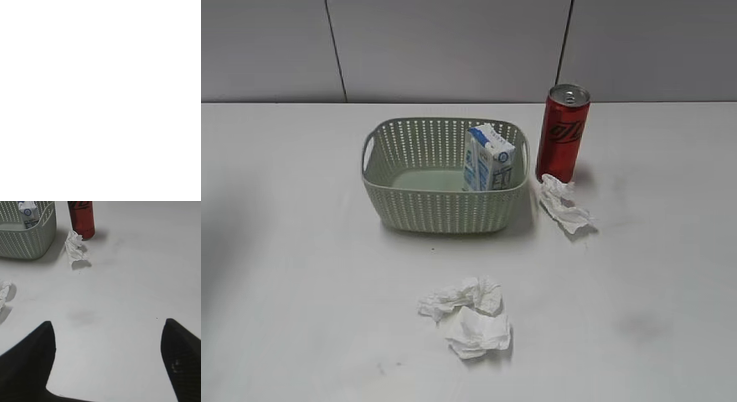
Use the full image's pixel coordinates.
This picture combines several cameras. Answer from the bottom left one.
The range from the camera to the basket at pixel x=16, y=230 is 419 mm.
Looking through the camera, the spot at x=54, y=249 is about 518 mm away.
The range from the camera to the spot at x=137, y=294 is 422 mm.
Going straight from the spot at x=172, y=334 to the basket at pixel x=16, y=230 covers 409 mm.
Of the milk at pixel x=29, y=211 and the spot at x=32, y=390, the shallower in depth is the spot at x=32, y=390.
The z-distance from the camera to the spot at x=172, y=334 is 103 mm.
